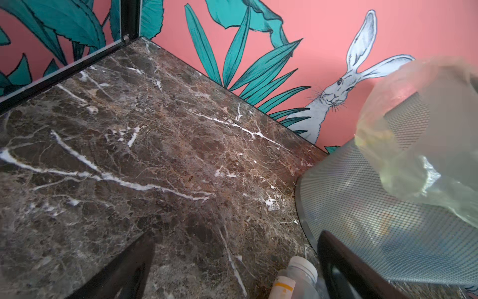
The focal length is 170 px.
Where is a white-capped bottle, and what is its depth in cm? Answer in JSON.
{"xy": [296, 280], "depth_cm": 21.6}
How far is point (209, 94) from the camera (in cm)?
41.4
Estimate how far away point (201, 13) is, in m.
0.387
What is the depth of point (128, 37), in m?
0.430
